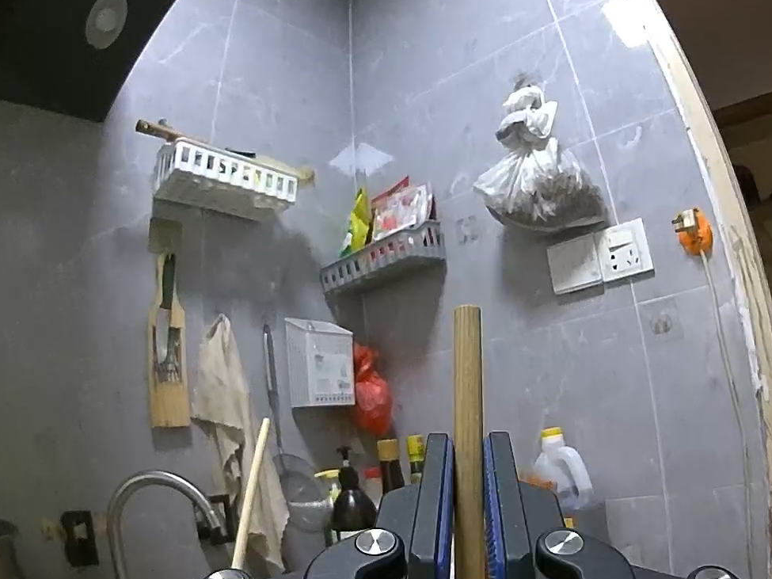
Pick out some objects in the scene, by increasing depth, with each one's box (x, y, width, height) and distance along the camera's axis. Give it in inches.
white plastic basket: [154, 139, 144, 81], 25.7 in
white plastic jug: [533, 427, 60, 88], 27.2 in
beige cloth: [192, 314, 96, 259], 27.4 in
white plastic bag: [474, 85, 132, 148], 28.7 in
white plastic basket: [285, 318, 70, 90], 33.4 in
red plastic bag: [352, 342, 41, 95], 35.6 in

